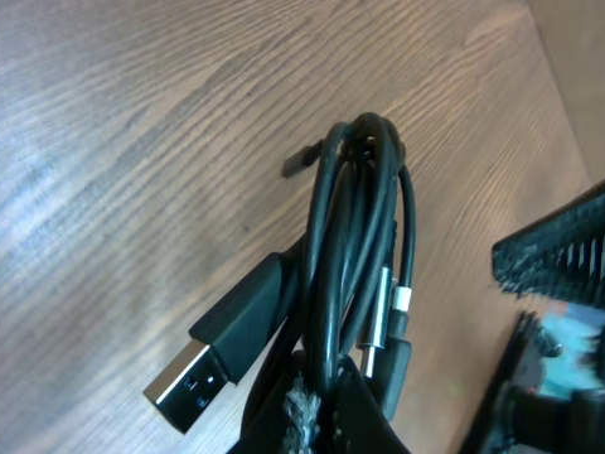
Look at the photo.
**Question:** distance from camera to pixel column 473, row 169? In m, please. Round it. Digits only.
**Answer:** 0.53

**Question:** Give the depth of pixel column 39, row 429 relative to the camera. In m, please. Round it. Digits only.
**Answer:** 0.24

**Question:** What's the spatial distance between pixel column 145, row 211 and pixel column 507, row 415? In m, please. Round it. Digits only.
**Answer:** 0.46

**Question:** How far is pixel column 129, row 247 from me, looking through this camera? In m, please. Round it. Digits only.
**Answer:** 0.28

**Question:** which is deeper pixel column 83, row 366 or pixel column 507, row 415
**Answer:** pixel column 507, row 415

